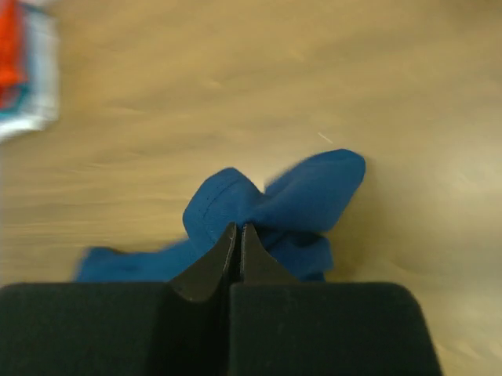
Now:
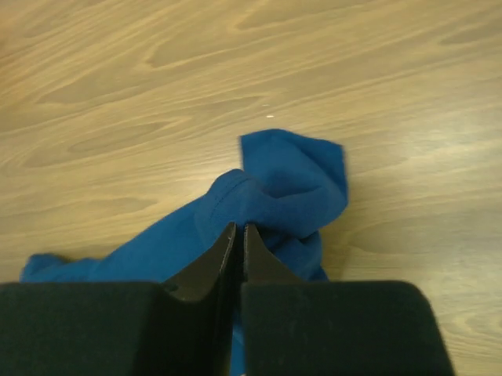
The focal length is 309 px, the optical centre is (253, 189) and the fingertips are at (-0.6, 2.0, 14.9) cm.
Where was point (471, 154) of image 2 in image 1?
out of view
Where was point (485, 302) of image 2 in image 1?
out of view
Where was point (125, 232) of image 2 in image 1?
[177, 228]
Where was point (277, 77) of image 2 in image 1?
[335, 102]
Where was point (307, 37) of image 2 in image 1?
[366, 69]
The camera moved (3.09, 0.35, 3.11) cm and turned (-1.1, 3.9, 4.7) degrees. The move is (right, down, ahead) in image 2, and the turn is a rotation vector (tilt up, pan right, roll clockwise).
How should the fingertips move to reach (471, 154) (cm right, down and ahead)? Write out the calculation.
Match in image 1: out of view, so can't triangulate
Depth by eye ≈ 22.2 cm
Right of the camera ≈ 15.9 cm
Down from the camera ≈ -2.6 cm
Offset = (right, down, depth) − fingertips = (15.9, -2.6, 22.2) − (-0.6, 2.0, 14.9) = (16.5, -4.6, 7.3) cm
Would closing now pinch that exact spot? no
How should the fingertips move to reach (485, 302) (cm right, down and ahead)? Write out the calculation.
Match in image 1: out of view, so can't triangulate
Depth by eye ≈ 22.1 cm
Right of the camera ≈ 16.9 cm
Down from the camera ≈ 8.2 cm
Offset = (right, down, depth) − fingertips = (16.9, 8.2, 22.1) − (-0.6, 2.0, 14.9) = (17.5, 6.2, 7.2) cm
Would closing now pinch that exact spot? no
